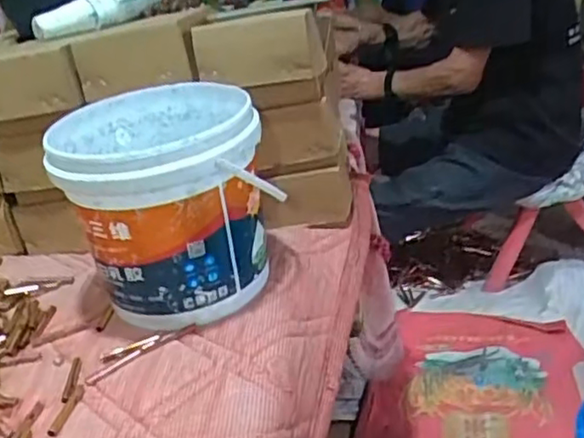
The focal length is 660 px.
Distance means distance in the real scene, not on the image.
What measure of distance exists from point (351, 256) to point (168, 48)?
12.84 inches

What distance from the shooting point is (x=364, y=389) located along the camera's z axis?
1.186m

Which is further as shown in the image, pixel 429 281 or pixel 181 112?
pixel 429 281

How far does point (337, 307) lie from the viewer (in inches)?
29.57

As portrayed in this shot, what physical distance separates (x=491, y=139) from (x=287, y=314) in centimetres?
84.9

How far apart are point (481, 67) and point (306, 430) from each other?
0.949 metres

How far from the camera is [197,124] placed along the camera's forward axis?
0.753 metres

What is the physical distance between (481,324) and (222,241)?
922 mm

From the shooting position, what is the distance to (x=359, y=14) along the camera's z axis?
1697 mm

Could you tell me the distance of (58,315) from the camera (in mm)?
697

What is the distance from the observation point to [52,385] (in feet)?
1.964

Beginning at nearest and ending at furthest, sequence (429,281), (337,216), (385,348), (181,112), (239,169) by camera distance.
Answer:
(239,169) < (181,112) < (337,216) < (385,348) < (429,281)

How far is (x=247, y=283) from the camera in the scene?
676 millimetres

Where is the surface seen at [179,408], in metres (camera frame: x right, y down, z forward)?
(-0.095, 0.160, 0.552)

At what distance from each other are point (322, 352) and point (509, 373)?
0.680 m

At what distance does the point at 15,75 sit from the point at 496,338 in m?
1.030

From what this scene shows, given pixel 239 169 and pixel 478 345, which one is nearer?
pixel 239 169

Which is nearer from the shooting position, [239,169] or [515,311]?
[239,169]

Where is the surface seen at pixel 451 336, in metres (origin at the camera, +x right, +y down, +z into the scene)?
(0.334, 0.245, 1.368)

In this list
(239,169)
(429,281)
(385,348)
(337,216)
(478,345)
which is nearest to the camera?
(239,169)

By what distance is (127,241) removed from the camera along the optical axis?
60.5cm

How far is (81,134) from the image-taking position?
695 millimetres

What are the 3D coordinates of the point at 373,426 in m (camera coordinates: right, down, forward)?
(0.142, 0.361, 1.137)
